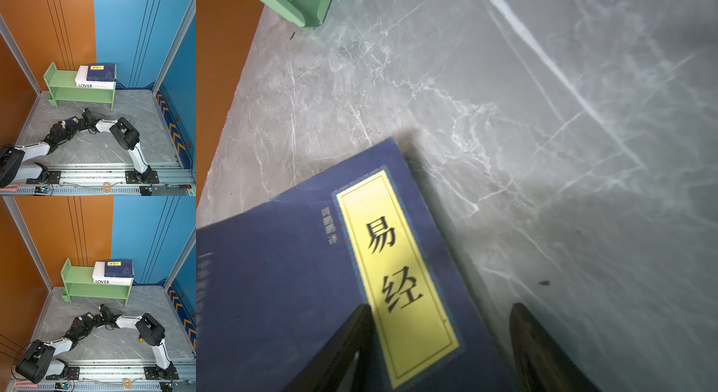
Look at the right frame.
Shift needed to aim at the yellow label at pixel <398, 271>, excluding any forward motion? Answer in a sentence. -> Shift it 0.019 m left and 0.007 m up.
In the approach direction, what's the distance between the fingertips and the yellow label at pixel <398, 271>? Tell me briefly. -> Around 0.017 m to go.
